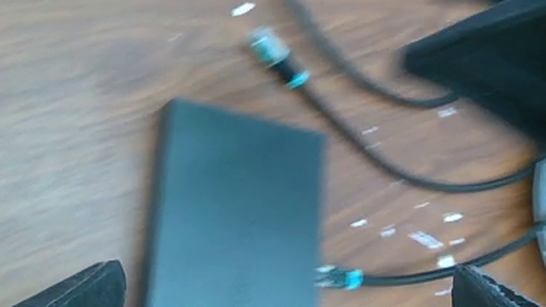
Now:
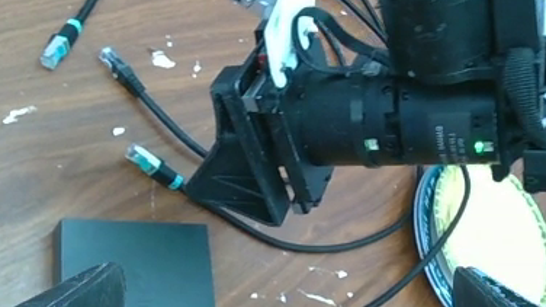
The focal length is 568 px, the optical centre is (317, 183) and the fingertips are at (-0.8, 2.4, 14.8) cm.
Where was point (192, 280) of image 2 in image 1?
[300, 192]
